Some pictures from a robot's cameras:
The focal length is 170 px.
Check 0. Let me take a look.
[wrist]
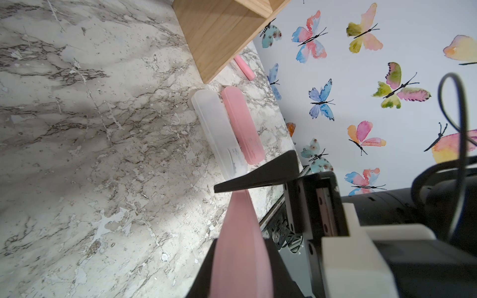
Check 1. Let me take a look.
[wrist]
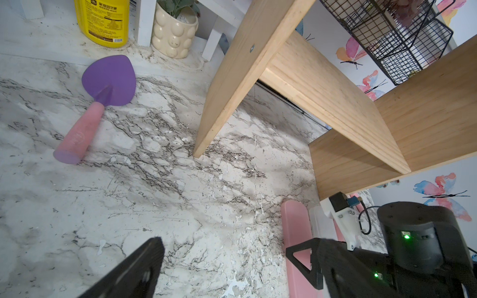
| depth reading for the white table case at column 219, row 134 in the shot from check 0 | 40.8 cm |
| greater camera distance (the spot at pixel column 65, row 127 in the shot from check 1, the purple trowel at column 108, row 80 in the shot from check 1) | The purple trowel at column 108, row 80 in the shot from check 1 |
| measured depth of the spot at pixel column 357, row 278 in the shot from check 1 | 6.7 cm |
